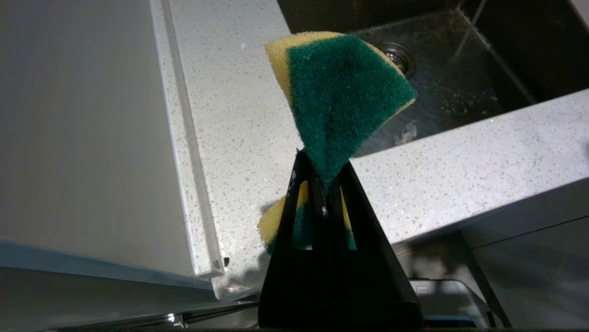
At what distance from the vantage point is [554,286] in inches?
27.69

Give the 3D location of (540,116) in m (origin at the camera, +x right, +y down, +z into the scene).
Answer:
(0.273, -0.062, 0.331)

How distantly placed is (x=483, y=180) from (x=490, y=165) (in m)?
0.021

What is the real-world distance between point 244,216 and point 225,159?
62 millimetres

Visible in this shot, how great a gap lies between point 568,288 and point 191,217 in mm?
838

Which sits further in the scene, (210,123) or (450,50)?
(450,50)

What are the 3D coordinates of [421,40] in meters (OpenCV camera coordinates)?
(0.277, -0.286, 0.651)

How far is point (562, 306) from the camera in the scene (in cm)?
69.5

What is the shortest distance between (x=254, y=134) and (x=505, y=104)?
0.533 metres

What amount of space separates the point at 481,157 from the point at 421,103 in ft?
1.028

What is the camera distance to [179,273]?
8.96 inches

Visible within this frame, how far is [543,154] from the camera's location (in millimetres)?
313

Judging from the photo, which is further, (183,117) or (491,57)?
(491,57)

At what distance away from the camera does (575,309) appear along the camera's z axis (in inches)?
26.30

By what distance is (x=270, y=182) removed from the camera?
0.299 meters

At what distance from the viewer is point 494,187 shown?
299 millimetres

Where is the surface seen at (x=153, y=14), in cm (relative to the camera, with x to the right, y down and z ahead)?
(-14.6, -16.5, 31.4)

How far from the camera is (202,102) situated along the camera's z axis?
327mm

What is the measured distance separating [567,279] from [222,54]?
0.843 m

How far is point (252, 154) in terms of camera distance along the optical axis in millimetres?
308

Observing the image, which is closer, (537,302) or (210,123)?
(210,123)
